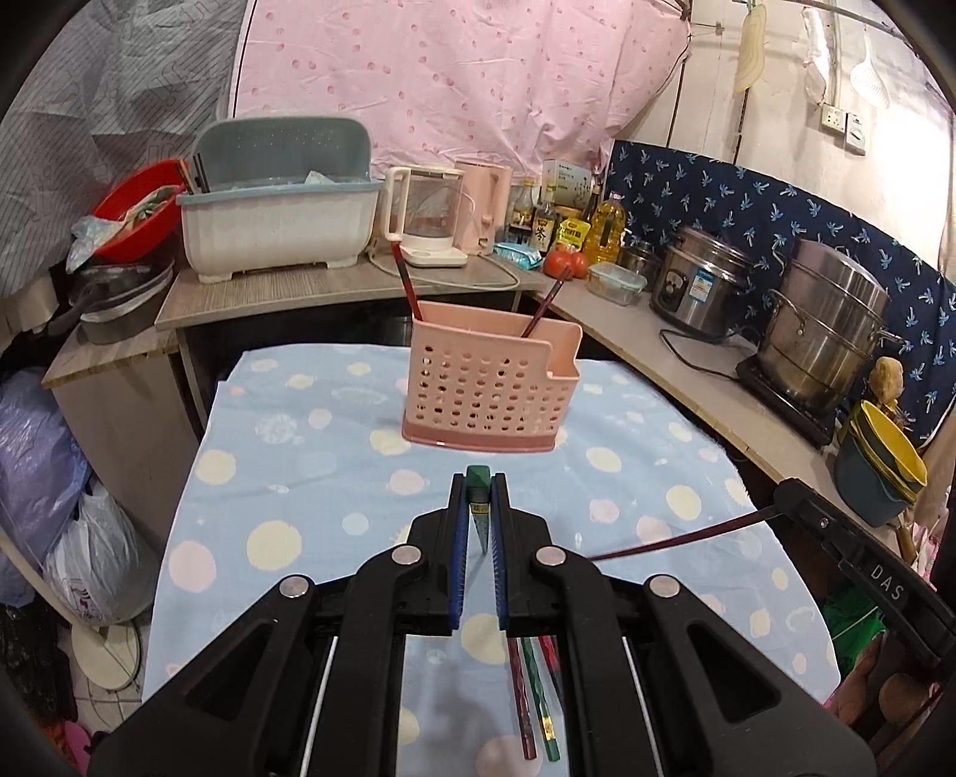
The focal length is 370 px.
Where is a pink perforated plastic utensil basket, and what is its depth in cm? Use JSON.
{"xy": [483, 387], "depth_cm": 37.5}
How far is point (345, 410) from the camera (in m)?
0.425
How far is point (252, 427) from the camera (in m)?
0.366
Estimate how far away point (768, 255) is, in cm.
78.3
